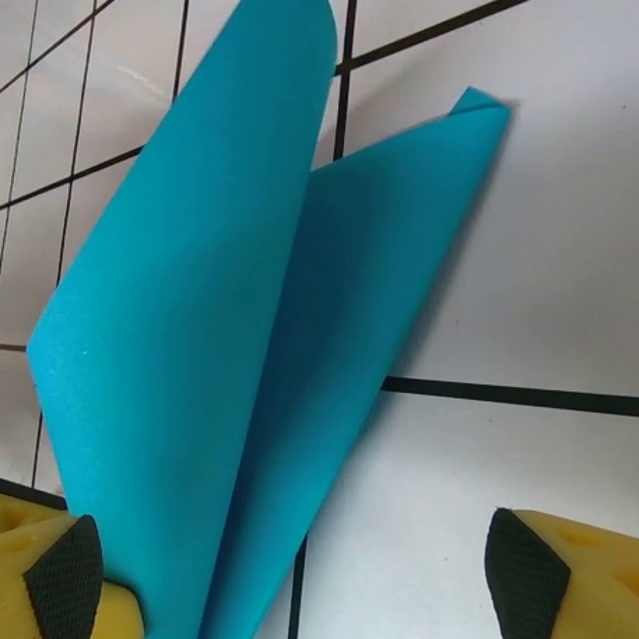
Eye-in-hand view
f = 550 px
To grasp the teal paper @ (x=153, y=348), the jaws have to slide left.
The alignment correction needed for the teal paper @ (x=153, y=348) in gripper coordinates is 28 mm to the left and 21 mm up.
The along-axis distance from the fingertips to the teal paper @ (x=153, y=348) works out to 31 mm.
